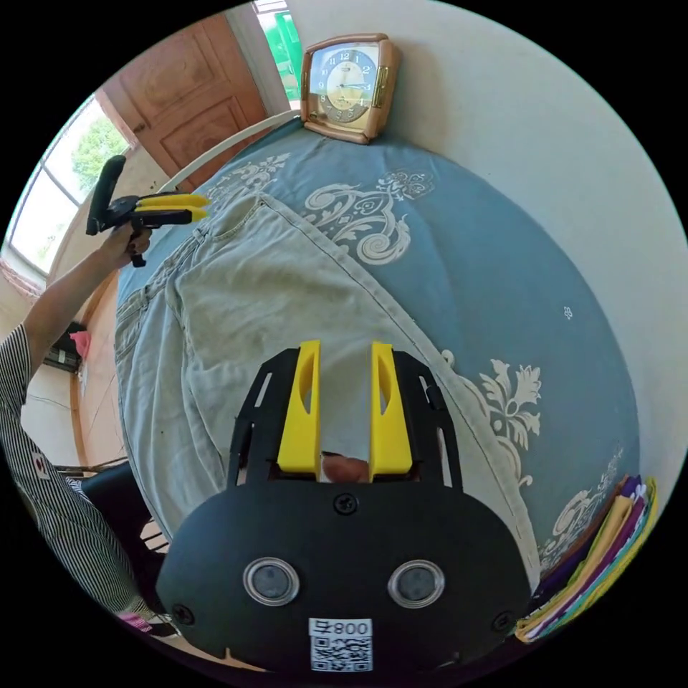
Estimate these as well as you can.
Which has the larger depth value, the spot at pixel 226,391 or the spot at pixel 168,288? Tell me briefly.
Looks like the spot at pixel 168,288.

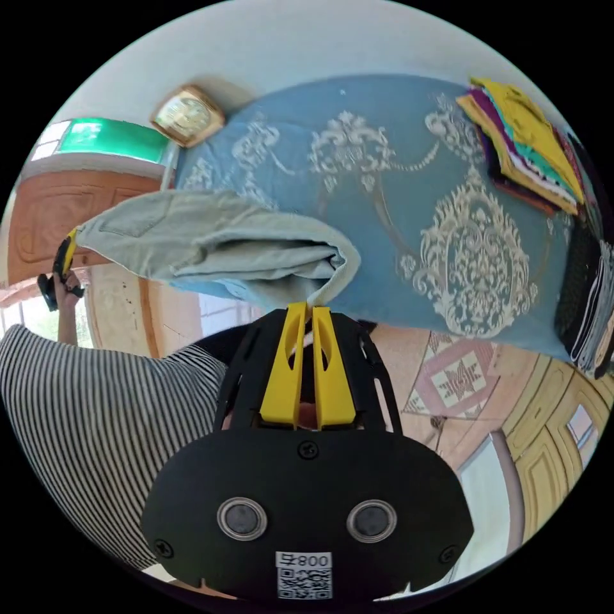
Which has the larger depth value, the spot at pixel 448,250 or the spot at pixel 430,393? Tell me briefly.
Looks like the spot at pixel 430,393.

